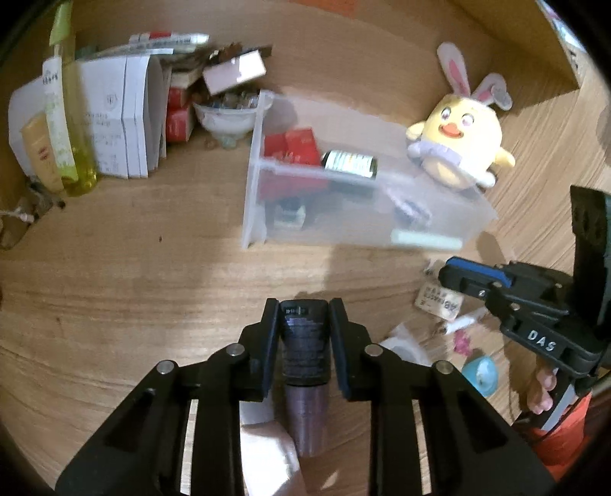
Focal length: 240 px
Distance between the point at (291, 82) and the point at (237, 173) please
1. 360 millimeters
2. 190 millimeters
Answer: 2.
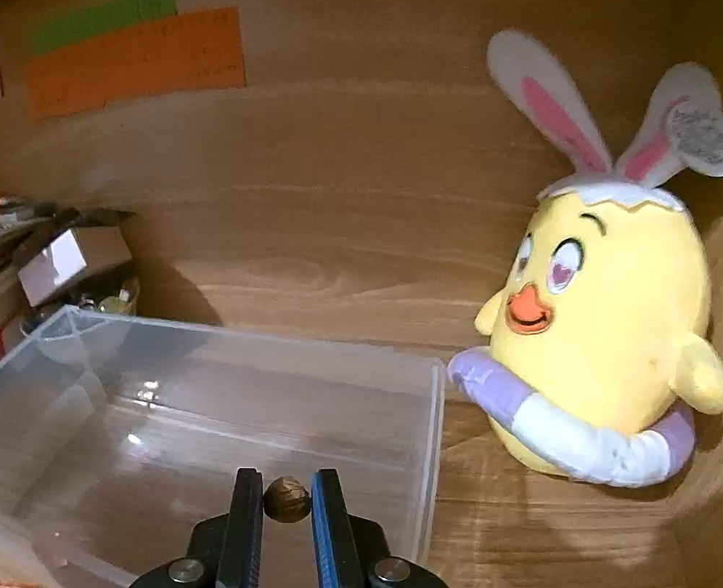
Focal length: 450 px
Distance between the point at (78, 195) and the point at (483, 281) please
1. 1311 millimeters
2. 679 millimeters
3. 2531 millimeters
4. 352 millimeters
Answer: 4.
